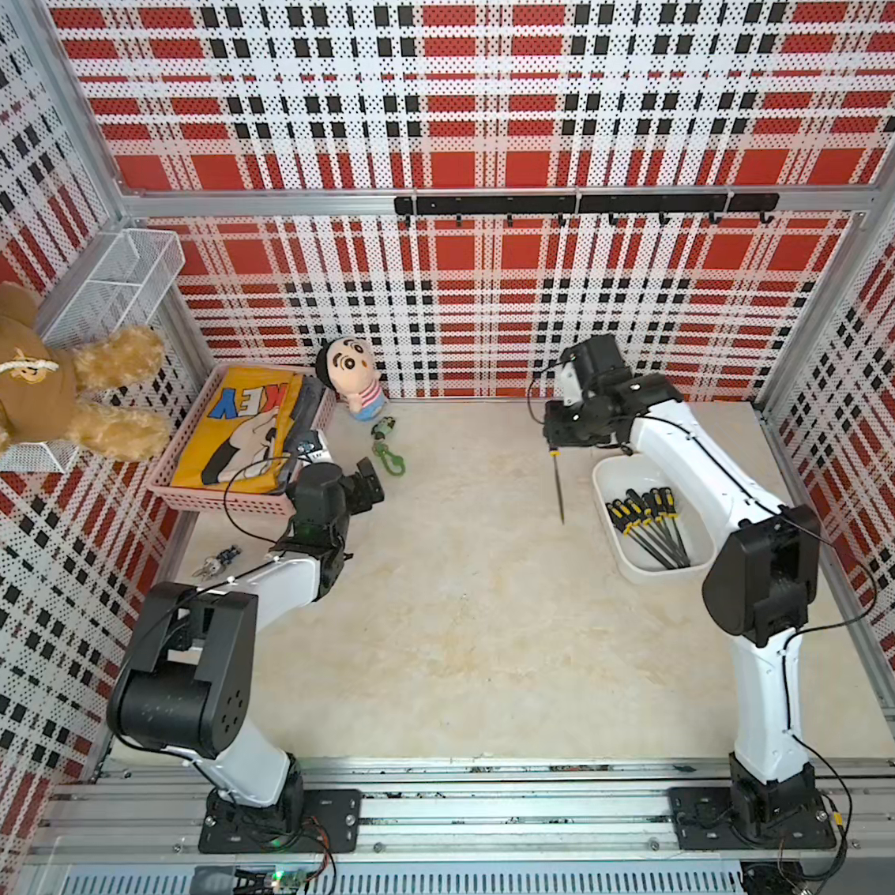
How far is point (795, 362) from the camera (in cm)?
114.8
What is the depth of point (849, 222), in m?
0.966
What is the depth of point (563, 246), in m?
1.011
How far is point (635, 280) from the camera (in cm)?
106.8
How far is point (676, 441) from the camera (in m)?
0.629
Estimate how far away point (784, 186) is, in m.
0.919
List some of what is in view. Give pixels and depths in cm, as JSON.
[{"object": "green keychain toy", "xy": [395, 464], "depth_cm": 114.0}, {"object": "cartoon boy plush doll", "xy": [351, 366], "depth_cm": 110.2}]
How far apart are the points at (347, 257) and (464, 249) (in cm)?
20.8
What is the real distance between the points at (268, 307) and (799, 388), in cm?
107.1
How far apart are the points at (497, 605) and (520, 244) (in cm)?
61.7
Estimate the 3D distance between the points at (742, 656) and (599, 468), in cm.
48.6
